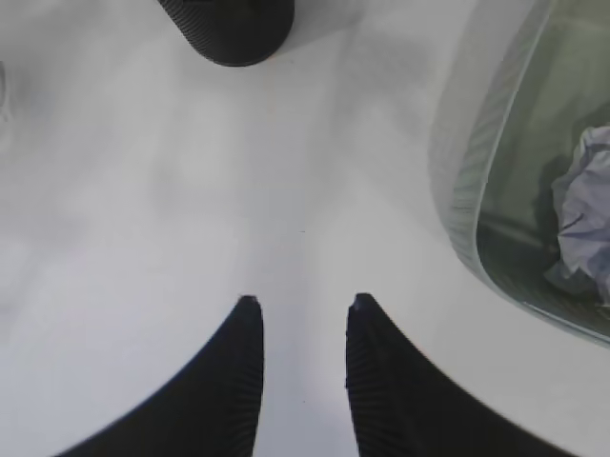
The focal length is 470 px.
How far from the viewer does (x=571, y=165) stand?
1.007 ft

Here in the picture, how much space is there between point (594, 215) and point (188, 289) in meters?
0.255

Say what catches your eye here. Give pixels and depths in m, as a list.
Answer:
- basket [476,190]: 0.228 m

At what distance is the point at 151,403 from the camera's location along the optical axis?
0.240 ft

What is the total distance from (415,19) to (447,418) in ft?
0.977

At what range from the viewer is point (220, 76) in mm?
320

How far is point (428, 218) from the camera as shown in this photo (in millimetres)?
315

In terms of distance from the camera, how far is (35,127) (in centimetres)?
32.4

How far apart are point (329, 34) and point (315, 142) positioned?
73 mm

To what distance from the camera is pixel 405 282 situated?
1.034ft

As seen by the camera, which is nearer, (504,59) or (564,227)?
(564,227)

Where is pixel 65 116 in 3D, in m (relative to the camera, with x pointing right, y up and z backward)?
(-0.166, 0.064, -0.323)

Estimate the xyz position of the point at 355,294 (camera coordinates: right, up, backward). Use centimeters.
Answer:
(3.3, -5.7, -31.6)

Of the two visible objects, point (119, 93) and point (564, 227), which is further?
point (119, 93)

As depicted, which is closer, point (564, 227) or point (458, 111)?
point (564, 227)

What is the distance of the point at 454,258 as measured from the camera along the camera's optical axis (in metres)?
0.314

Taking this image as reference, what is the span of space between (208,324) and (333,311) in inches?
3.36

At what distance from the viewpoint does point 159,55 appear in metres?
0.321
